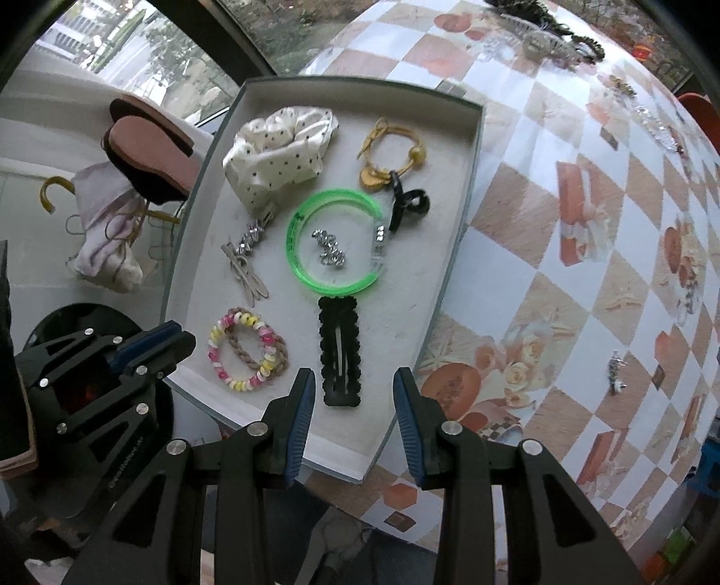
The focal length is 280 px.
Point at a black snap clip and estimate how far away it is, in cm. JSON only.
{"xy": [339, 350], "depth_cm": 19.8}
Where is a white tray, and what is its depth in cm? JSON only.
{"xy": [454, 148], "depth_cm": 18.1}
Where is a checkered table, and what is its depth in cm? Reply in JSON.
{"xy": [586, 270], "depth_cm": 16.3}
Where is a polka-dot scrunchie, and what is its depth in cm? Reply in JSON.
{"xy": [279, 154], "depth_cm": 15.9}
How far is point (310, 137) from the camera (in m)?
0.18
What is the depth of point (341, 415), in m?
0.20
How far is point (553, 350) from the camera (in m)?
0.17
